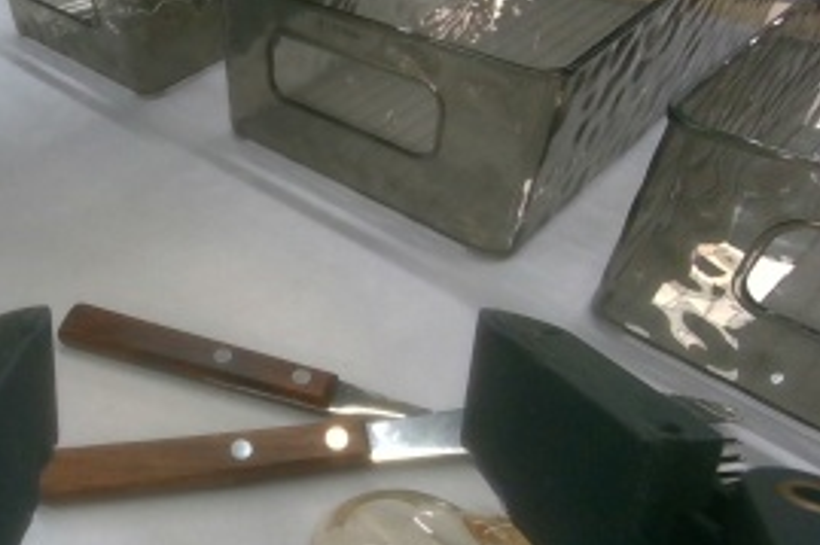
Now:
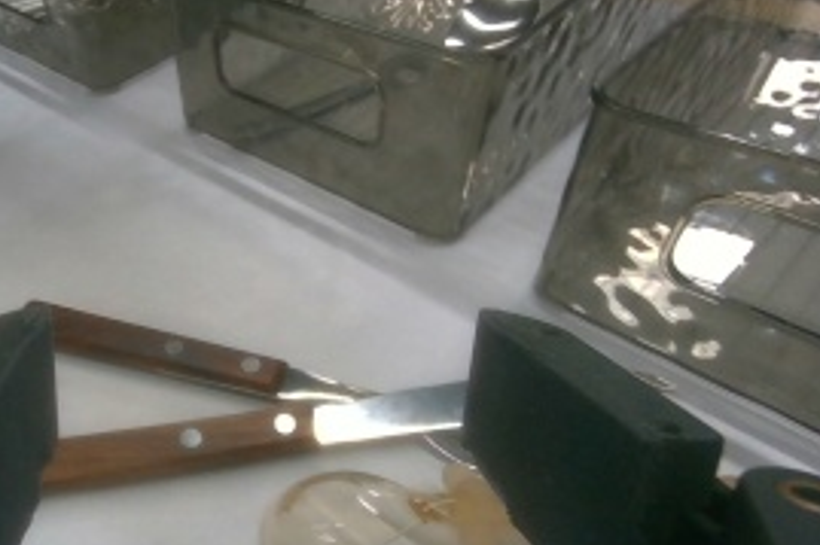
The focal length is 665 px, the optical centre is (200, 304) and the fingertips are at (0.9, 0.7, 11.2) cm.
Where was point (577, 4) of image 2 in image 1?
[646, 20]
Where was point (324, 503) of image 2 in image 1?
[377, 522]
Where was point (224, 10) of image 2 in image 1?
[278, 17]
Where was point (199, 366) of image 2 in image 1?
[249, 376]
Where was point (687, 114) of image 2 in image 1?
[754, 133]
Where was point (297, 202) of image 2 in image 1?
[345, 212]
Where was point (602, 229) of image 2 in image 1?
[664, 250]
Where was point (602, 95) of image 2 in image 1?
[678, 113]
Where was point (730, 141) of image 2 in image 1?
[811, 164]
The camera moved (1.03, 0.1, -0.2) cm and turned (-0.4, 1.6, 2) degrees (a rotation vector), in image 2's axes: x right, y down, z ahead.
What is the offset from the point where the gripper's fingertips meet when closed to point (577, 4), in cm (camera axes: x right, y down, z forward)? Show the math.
Match in image 1: (646, 20)
Lens distortion: small
Without the rotation = (646, 20) rotated by (0.4, -1.6, -2) degrees = (611, 5)
Shift in x = 611 − 577 = 34 px
Pixels from centre = 611 − 200 = 411 px
Depth = (focal length × move right − pixels from centre × move ahead) ÷ shift = (665 × 1.03 − 411 × (-0.2)) ÷ 34 = (684.95 − (-82.2)) ÷ 34 = 767.15 ÷ 34 = 22.6 cm
Right of the camera ≈ 13.0 cm
Down from the camera ≈ -10.3 cm
From the fingertips = (right, down, depth) − fingertips = (13.0, -10.3, 22.6) − (0.9, 0.7, 11.2) = (12.1, -11.0, 11.4) cm
Between the fingers? no
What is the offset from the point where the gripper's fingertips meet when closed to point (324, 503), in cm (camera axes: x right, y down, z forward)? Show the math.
Match in image 1: (377, 522)
Lens distortion: small
Without the rotation = (377, 522) rotated by (0.4, -1.6, -2) degrees = (364, 509)
Shift in x = 364 − 324 = 40 px
Pixels from centre = 364 − 200 = 164 px
Depth = (focal length × move right − pixels from centre × move ahead) ÷ shift = (665 × 1.03 − 164 × (-0.2)) ÷ 40 = (684.95 − (-32.8)) ÷ 40 = 717.75 ÷ 40 = 17.9 cm
Right of the camera = (x − centre x) × depth ÷ focal length = (324 − 200) × 17.9 ÷ 665 = 3.3 cm
Down from the camera = (y − centre y) × depth ÷ focal length = (503 − 304) × 17.9 ÷ 665 = 5.4 cm
From the fingertips = (right, down, depth) − fingertips = (3.3, 5.4, 17.9) − (0.9, 0.7, 11.2) = (2.4, 4.7, 6.7) cm
Between the fingers? no
